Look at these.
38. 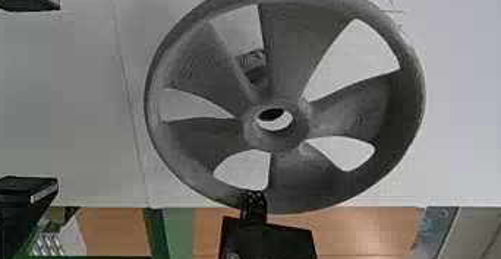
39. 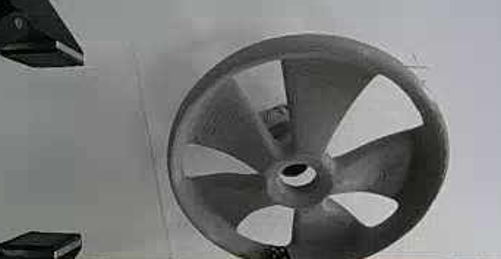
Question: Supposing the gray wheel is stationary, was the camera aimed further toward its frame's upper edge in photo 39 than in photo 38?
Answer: Yes.

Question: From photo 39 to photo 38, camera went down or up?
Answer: Down.

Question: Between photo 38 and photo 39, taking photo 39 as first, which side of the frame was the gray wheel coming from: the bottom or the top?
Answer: The bottom.

